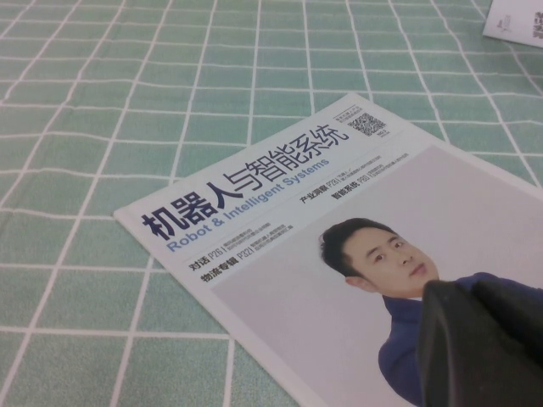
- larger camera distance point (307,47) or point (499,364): Point (307,47)
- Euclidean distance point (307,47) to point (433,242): 10.5 in
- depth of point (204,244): 11.6 in
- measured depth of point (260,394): 9.0 in
